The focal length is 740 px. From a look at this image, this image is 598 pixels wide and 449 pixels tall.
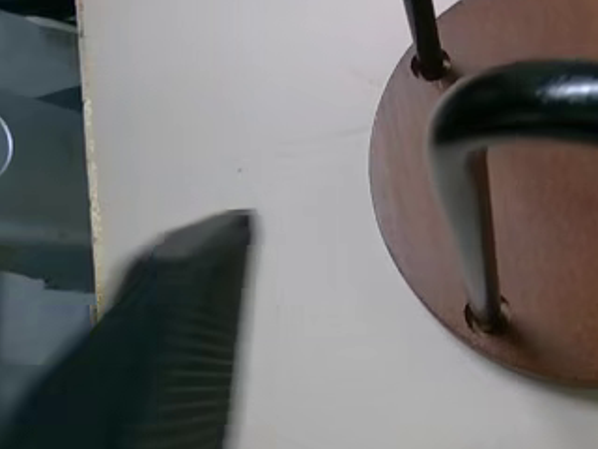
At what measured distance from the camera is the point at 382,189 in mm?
186

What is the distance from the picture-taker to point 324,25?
20.6 centimetres

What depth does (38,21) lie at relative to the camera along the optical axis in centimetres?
118.0

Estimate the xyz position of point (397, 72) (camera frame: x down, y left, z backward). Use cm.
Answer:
(-4.0, -2.6, -19.3)

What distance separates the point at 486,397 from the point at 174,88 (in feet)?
0.388

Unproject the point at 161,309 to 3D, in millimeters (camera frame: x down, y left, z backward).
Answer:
(8, 13, -75)

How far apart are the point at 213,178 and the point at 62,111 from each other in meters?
0.254

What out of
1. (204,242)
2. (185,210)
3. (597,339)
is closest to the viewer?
(204,242)

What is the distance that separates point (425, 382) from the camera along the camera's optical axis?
0.174m

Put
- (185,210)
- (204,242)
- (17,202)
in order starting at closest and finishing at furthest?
(204,242) < (185,210) < (17,202)

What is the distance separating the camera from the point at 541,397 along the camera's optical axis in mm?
167

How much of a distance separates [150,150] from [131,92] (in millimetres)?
20

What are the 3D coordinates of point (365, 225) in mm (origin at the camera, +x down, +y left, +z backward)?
(0, -17, -188)

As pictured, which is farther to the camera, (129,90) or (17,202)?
(17,202)

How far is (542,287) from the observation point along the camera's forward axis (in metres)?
0.168

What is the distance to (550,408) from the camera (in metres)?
0.166

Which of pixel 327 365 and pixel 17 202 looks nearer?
pixel 327 365

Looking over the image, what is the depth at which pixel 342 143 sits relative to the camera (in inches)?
7.68

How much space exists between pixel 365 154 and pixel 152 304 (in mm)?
124

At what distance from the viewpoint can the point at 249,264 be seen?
10.4cm
